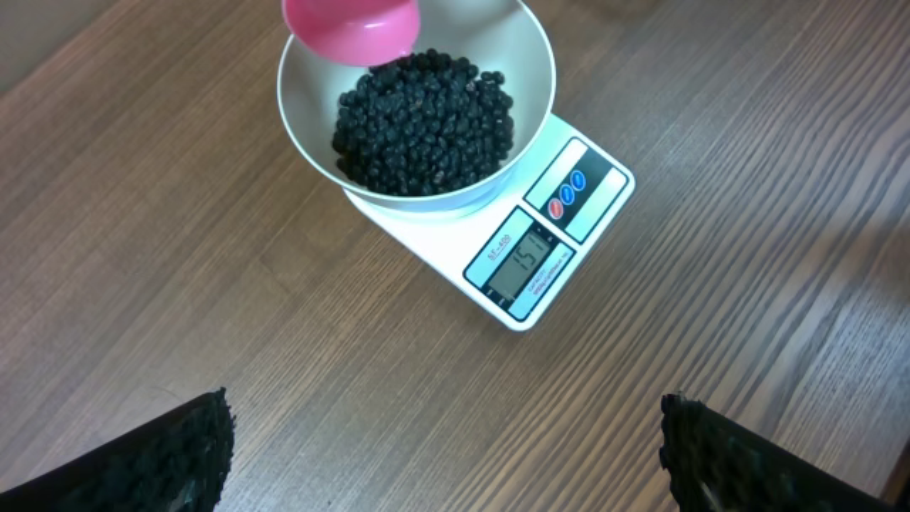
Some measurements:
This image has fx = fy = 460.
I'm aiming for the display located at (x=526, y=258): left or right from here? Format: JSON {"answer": "right"}
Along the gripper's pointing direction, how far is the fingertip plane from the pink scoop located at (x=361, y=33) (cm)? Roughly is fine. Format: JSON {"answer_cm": 23}
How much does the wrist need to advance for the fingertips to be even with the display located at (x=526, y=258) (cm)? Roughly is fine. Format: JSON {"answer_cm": 23}
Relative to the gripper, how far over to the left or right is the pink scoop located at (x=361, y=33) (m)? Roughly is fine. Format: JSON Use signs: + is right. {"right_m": -0.06}
